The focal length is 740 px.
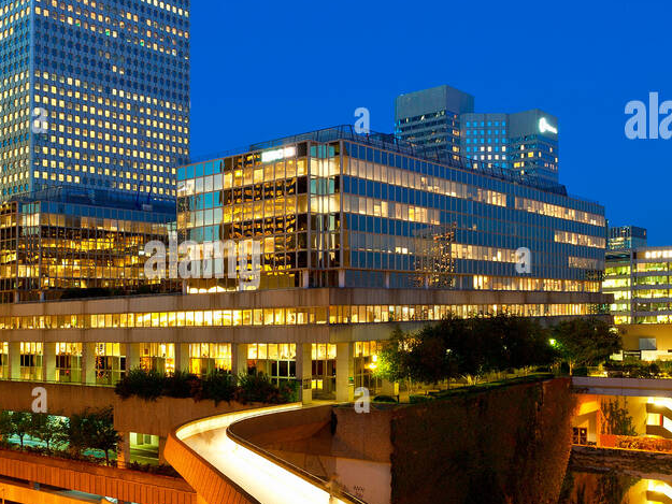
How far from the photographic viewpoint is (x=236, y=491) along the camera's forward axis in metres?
20.0

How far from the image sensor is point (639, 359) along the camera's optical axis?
80.5 meters

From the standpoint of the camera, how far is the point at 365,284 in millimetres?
80954

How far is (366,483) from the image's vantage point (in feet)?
121

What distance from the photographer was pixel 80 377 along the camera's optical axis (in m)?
59.5

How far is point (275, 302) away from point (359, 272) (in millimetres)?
21474

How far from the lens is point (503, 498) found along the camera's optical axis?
153ft

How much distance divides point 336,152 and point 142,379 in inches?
1623

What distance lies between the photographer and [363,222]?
81389 millimetres

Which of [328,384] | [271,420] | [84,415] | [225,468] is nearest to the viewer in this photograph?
[225,468]

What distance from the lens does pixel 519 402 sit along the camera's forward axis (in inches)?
2024

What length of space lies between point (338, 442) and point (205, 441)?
10.0 m

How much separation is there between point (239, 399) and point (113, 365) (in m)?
20.3

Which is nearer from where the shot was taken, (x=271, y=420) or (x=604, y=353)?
(x=271, y=420)

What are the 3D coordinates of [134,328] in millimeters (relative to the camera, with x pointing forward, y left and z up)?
(57343, 16168, -6071)

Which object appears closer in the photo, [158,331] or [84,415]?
[84,415]

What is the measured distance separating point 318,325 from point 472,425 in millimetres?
12479

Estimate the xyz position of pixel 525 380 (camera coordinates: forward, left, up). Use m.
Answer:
(56.29, -13.32, -9.46)

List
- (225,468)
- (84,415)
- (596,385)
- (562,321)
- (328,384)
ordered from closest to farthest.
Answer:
(225,468)
(84,415)
(328,384)
(596,385)
(562,321)

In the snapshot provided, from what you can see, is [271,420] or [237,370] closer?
[271,420]

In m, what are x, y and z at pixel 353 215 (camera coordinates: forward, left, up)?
(80.28, -1.43, 3.78)

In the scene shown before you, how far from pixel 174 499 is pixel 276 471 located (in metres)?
11.7

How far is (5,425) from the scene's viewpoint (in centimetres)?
4609
